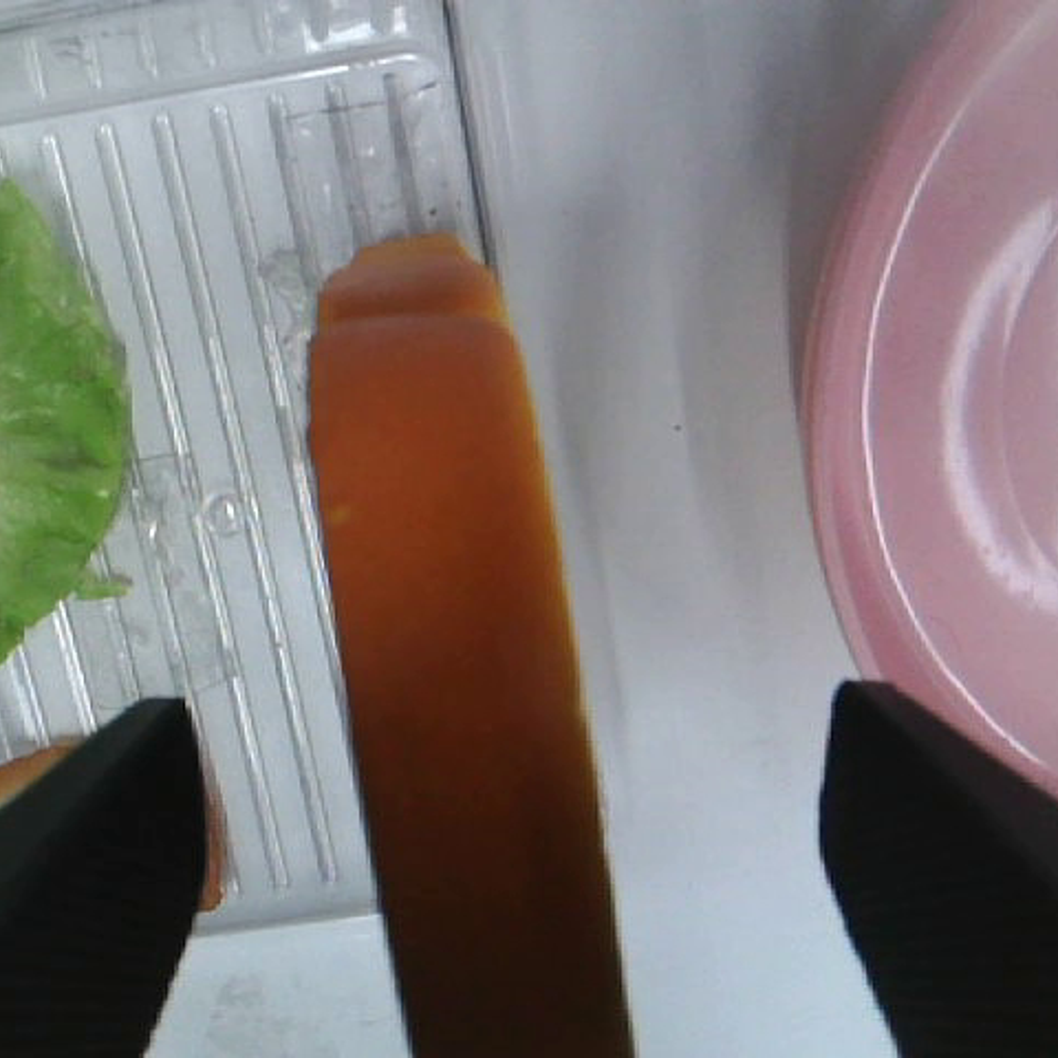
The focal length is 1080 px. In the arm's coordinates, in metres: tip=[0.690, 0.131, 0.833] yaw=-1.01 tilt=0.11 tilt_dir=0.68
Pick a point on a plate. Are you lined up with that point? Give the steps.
Plate: at (1010, 380)
Where the gripper would land: (504, 767)
Error right in the image ~ 0.095 m
Error up in the image ~ 0.030 m
Image right, in the arm's axes = (cos(yaw), sin(yaw)) = (cos(-1.01), sin(-1.01)) = (0.532, -0.847)
Image up, in the arm's axes = (-sin(yaw), cos(yaw)) = (0.847, 0.532)
Move = error right * image right + error up * image up = 0.095 * (0.532, -0.847) + 0.030 * (0.847, 0.532) = (0.076, -0.065) m
Goal = tip + move = (0.690, 0.131) + (0.076, -0.065) = (0.766, 0.066) m
Length of the move = sqrt(0.076**2 + (-0.065)**2) = 0.100 m
Lined up (within 0.02 m)? 0.100 >= 0.02, so no
